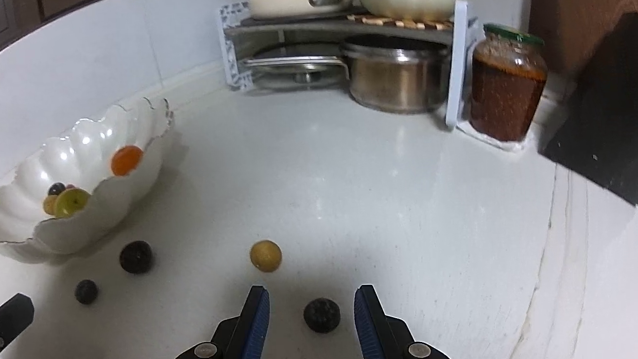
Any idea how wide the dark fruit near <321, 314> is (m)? 0.02
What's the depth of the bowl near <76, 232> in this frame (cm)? 19
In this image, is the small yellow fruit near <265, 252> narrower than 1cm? No
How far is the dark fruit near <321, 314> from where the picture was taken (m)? 0.17
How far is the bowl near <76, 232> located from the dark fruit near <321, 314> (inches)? 8
